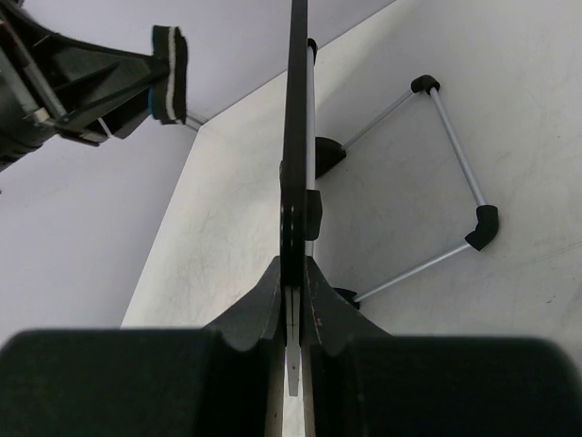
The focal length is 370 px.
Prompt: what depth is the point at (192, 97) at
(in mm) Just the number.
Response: 771

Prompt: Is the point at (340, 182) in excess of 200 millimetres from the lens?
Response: Yes.

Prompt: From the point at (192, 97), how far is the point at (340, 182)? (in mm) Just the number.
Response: 543

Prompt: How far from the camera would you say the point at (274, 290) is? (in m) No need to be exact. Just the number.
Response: 0.10

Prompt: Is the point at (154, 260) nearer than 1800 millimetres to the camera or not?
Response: Yes.

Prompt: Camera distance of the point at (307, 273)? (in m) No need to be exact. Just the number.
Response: 0.12

